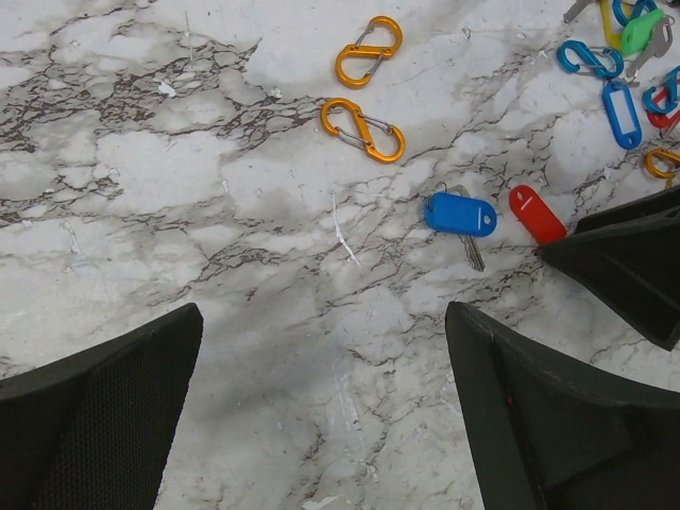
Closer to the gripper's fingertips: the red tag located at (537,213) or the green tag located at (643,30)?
the red tag
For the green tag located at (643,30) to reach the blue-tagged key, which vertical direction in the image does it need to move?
down
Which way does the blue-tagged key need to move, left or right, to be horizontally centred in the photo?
left
